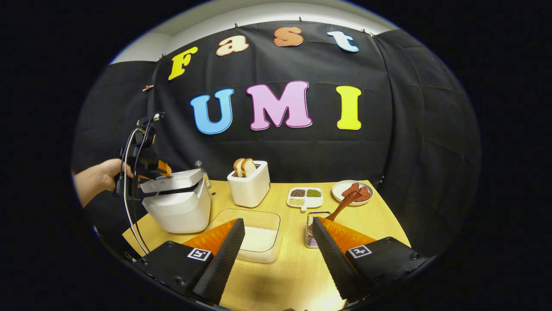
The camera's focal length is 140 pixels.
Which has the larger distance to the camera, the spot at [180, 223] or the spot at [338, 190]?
spot at [338, 190]
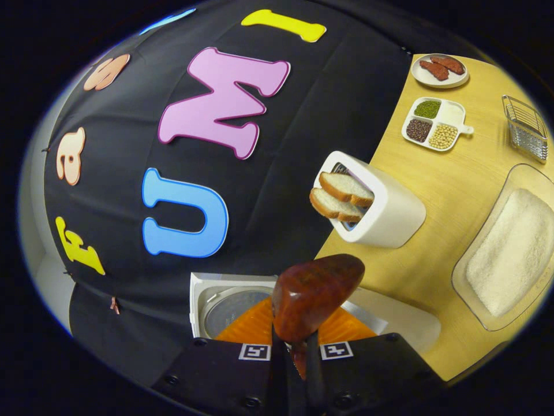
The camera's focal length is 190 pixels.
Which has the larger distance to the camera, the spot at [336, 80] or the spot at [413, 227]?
spot at [336, 80]
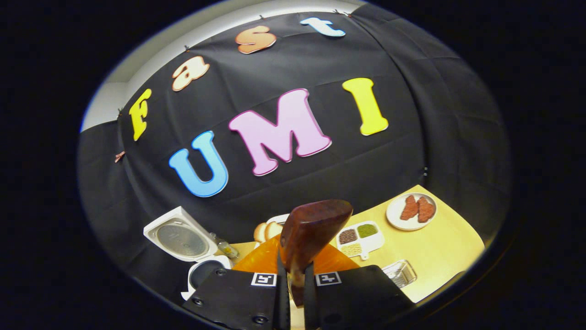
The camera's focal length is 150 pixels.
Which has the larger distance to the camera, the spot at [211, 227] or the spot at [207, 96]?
spot at [211, 227]
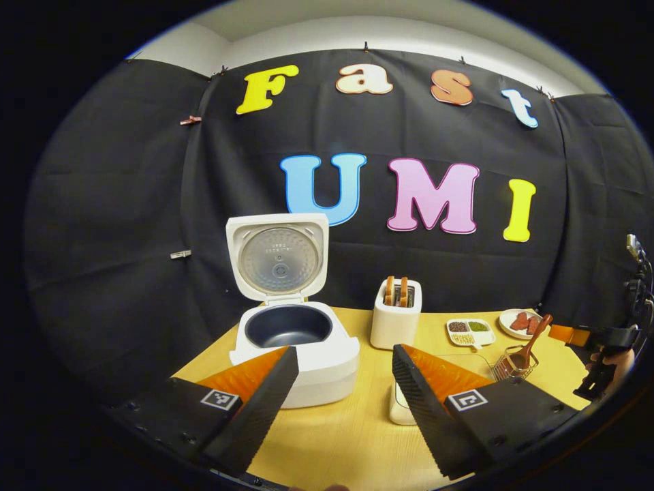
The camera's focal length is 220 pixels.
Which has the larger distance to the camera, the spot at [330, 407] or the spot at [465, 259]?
spot at [465, 259]
